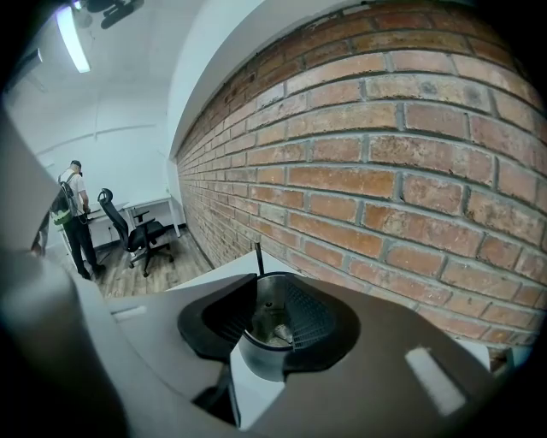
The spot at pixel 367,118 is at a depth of 0.160 m.
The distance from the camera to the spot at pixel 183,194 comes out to 1.819 m.
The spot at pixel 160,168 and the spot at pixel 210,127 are 2.192 m apart.
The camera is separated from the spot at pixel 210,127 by 0.595 m.
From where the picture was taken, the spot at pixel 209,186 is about 0.751 m away.
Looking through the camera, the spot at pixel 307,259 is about 0.333 m away.
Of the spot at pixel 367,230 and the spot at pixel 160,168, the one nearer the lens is the spot at pixel 367,230.
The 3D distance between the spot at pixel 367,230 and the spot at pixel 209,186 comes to 0.814 m.
